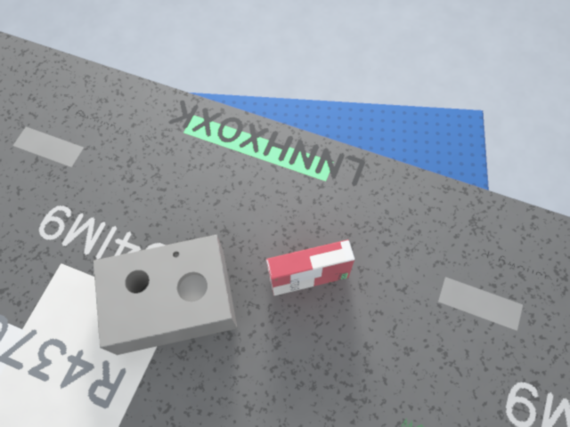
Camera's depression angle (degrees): 67
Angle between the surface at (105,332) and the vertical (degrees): 90
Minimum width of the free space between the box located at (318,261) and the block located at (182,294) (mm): 32
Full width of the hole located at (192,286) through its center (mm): 22
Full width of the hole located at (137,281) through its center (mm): 17
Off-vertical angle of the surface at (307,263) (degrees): 90
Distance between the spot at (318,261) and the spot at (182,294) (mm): 100
